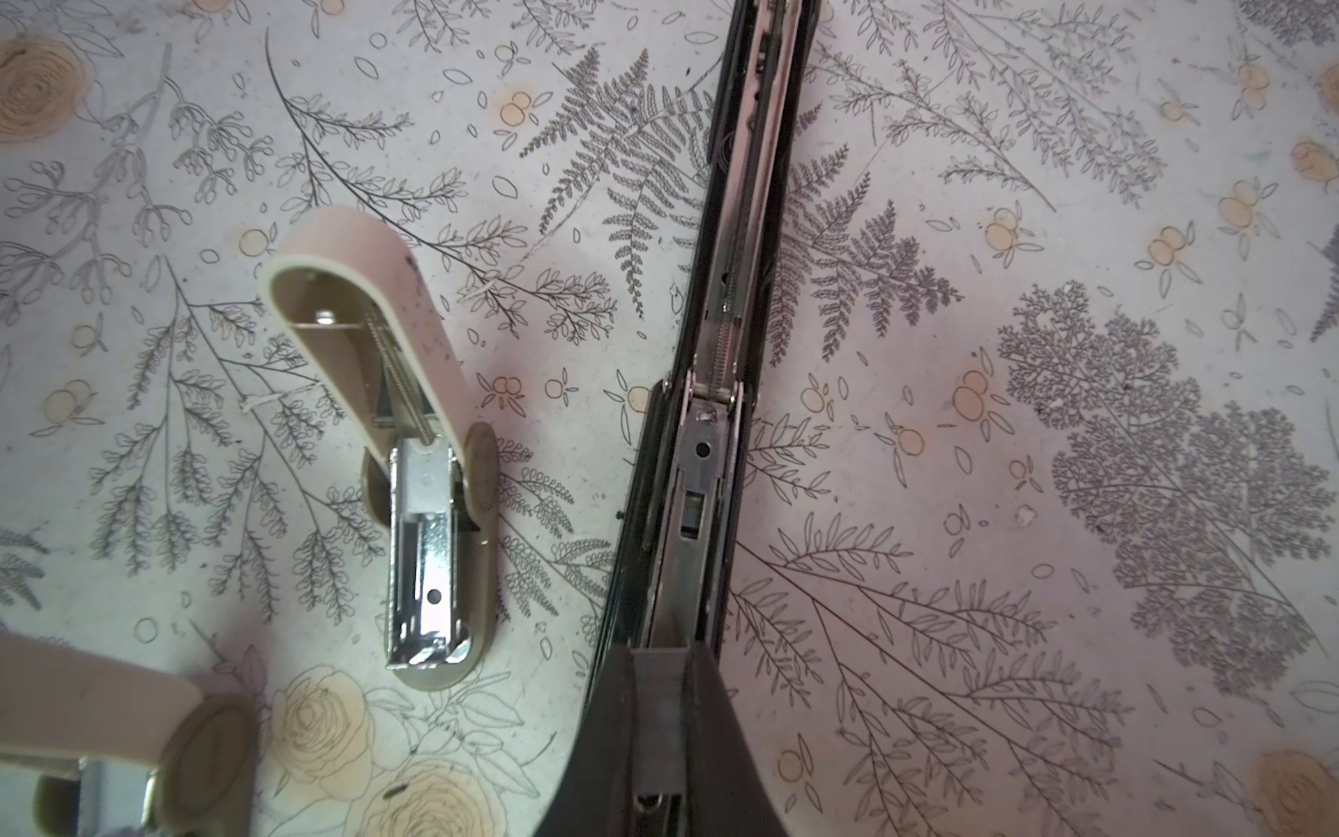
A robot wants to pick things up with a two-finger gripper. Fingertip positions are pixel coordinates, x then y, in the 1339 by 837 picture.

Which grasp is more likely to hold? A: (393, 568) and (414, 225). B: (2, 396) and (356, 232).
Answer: A

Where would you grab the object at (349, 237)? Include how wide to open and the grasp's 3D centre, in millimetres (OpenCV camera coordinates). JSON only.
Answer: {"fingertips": [[351, 513], [511, 508]], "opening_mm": 42, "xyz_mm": [-61, 26, 125]}

